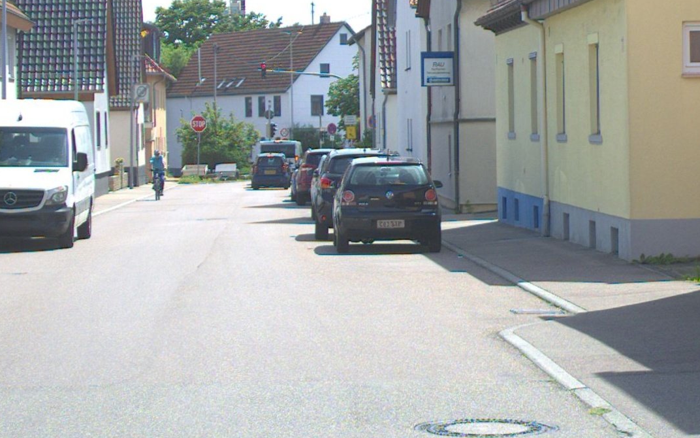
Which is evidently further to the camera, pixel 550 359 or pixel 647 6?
pixel 647 6

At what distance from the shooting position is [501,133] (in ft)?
167

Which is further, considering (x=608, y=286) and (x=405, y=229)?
(x=405, y=229)

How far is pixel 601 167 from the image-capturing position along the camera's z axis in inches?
1263

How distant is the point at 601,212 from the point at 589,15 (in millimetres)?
2889

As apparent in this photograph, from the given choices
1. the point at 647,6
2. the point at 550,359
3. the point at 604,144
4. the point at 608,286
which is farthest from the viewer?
the point at 604,144

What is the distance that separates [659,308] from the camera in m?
20.3

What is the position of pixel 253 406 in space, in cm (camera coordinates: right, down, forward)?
(-57, 110, 1328)

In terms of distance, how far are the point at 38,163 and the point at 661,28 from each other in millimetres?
14374

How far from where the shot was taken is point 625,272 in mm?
26214

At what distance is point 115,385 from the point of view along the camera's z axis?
14.6m

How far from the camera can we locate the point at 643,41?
28.0 m

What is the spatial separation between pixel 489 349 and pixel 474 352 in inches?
13.3

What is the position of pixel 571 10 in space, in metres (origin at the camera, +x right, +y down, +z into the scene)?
(3.31, -3.11, 33.43)

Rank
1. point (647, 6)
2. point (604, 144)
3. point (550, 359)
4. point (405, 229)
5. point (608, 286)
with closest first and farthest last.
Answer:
point (550, 359)
point (608, 286)
point (647, 6)
point (604, 144)
point (405, 229)

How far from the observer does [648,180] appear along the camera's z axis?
27978 mm

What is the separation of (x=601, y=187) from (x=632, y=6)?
12.6ft

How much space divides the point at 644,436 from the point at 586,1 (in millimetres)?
20176

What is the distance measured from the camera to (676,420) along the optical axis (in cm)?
1228

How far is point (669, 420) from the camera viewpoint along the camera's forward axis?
12338 mm

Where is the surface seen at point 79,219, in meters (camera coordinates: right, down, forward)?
(-4.59, 0.02, 38.21)

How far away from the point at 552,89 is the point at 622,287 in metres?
14.4

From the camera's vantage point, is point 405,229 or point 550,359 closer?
point 550,359
